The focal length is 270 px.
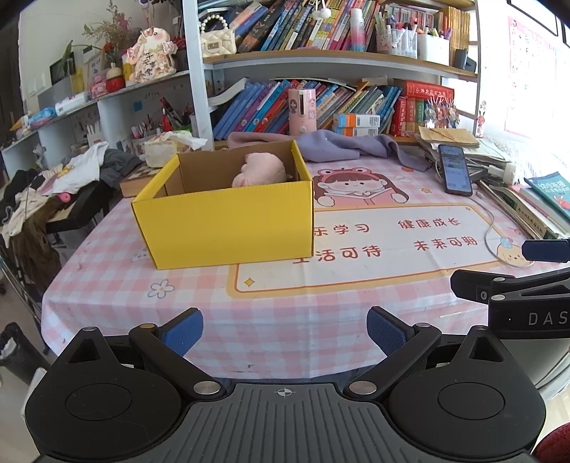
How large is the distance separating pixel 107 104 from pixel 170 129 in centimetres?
33.1

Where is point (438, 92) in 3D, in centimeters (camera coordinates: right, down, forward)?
(55.8, -56.6, 74.0)

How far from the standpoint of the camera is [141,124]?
899 millimetres

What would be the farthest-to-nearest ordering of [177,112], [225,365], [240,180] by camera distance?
[177,112] > [240,180] > [225,365]

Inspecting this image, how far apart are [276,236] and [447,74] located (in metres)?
0.952

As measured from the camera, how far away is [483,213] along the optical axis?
1.538 ft

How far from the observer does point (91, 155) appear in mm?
651

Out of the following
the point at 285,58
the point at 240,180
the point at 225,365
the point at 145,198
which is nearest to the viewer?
the point at 145,198

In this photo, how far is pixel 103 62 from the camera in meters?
0.696

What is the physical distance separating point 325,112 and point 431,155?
1.212 ft

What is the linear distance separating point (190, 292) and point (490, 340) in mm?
338

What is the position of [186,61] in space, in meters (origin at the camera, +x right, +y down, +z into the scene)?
(-0.325, -0.599, 0.666)

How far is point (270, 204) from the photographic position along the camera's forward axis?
327 millimetres

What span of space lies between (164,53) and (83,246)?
1.969 ft

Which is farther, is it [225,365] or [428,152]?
[428,152]

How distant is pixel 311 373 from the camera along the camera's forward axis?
0.402 meters

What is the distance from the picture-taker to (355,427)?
1.80 inches

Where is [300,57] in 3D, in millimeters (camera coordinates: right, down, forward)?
(46, -614, 711)

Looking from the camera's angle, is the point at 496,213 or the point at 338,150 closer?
the point at 496,213

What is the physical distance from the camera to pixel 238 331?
13.09 inches

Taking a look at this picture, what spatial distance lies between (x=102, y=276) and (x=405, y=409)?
0.465 meters

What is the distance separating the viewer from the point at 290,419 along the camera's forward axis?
0.050 m

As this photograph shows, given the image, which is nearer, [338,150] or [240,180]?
[240,180]
